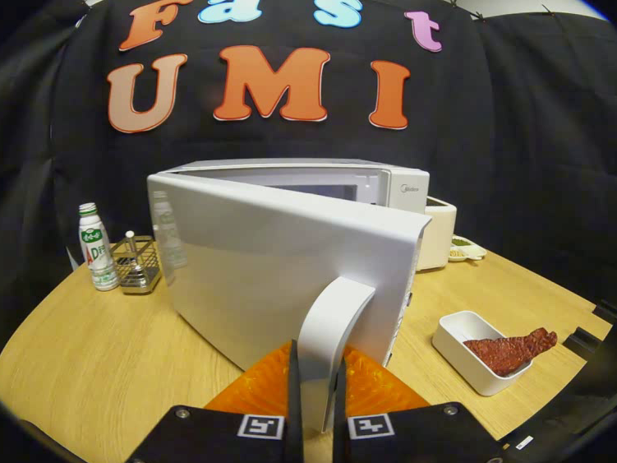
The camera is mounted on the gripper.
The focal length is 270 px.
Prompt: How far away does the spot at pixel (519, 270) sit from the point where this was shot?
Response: About 53.9 cm.

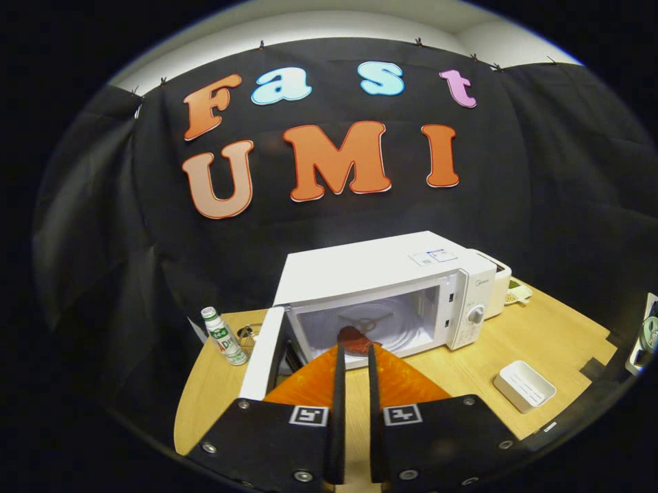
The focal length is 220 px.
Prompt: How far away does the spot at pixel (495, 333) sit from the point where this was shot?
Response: About 41.7 cm.

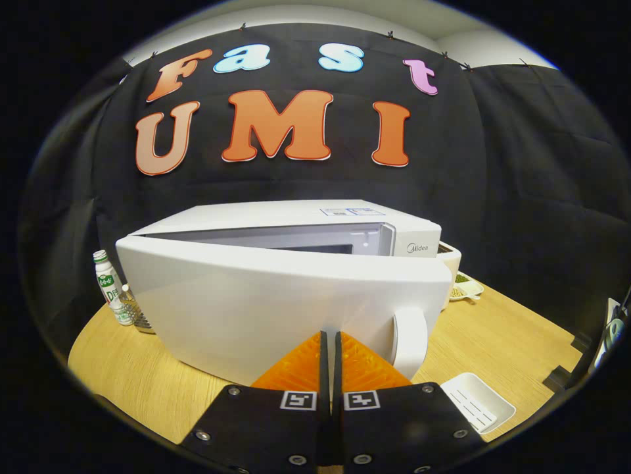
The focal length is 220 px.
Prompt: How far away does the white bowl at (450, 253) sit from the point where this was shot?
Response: About 35.0 cm.

